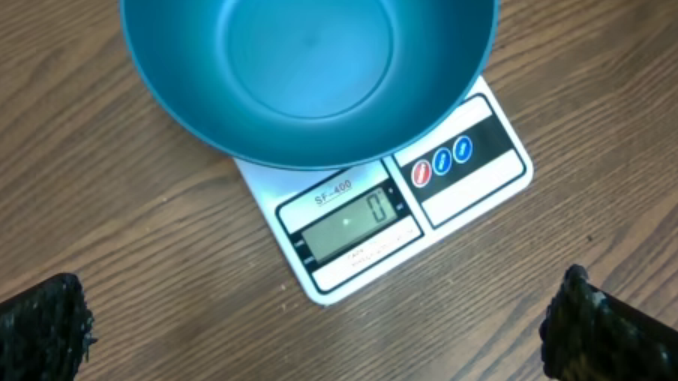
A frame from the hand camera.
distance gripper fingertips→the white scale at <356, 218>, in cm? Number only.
18.3
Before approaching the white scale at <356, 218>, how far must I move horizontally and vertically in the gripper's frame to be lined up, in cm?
right by 1.8 / down by 9.4
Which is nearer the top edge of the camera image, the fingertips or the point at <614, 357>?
the fingertips
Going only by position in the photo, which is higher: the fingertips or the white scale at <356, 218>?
the white scale at <356, 218>
